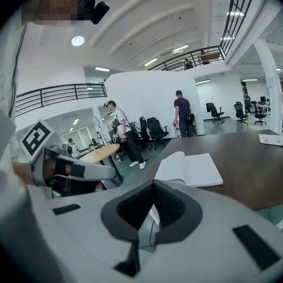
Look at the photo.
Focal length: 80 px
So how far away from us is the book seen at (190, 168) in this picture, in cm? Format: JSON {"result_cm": 42.4}
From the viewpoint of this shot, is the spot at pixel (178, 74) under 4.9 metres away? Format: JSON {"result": true}
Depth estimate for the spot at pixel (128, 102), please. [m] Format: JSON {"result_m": 3.622}
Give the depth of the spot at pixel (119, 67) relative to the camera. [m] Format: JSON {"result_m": 5.094}
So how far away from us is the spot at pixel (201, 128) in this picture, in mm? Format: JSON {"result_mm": 2337}
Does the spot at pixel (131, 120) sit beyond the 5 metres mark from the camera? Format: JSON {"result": false}
